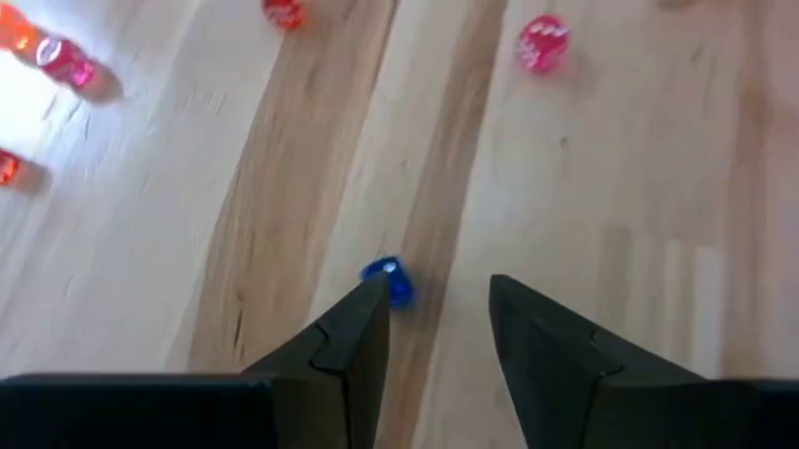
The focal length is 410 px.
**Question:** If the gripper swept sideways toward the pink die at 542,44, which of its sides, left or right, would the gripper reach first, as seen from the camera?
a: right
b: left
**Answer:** b

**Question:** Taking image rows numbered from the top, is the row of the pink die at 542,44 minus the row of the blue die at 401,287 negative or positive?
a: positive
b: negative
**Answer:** b

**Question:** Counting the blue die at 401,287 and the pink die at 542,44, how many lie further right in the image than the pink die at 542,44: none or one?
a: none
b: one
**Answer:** a

